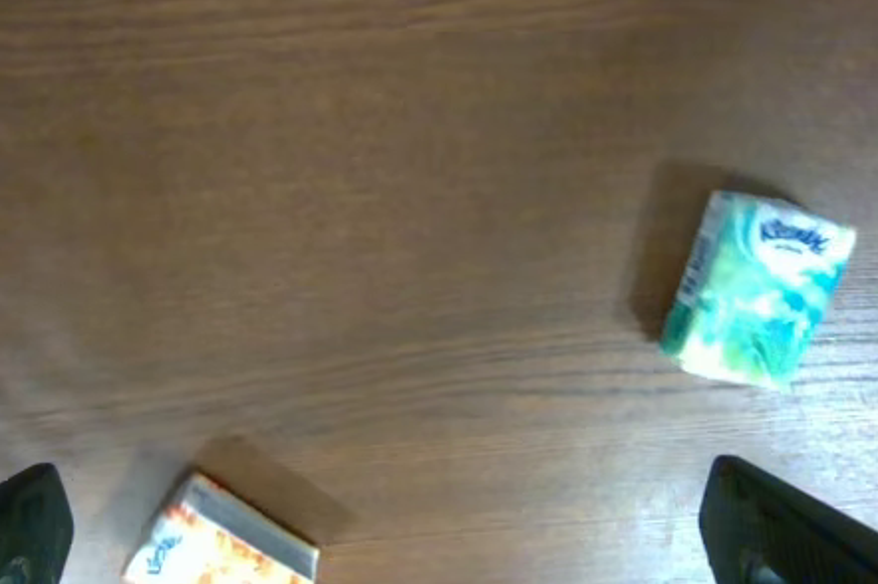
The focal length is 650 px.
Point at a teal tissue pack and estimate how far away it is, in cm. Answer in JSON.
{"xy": [771, 253], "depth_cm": 25.3}
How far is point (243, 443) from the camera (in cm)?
30.2
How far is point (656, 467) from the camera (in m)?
0.31
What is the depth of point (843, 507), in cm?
32.1
